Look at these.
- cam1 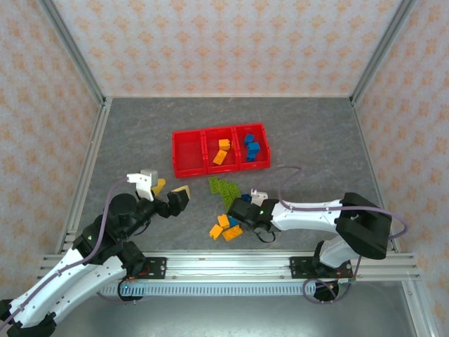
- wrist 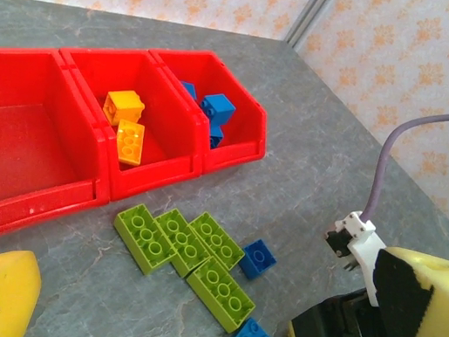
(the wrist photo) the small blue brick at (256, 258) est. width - 3.7 centimetres
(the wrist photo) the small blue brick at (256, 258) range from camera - 38.5 centimetres
